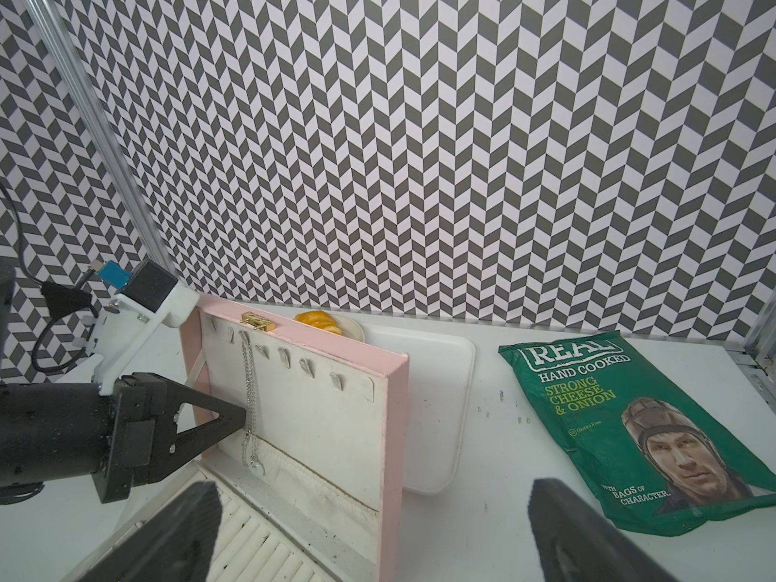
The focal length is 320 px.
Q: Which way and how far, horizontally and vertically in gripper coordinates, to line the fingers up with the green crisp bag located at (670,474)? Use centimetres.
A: To line the gripper up with the green crisp bag located at (670,474) in its own frame, it should move 30.7 cm right and 19.5 cm down.
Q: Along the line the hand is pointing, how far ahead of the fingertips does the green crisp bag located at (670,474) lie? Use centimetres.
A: Still 15.7 cm.
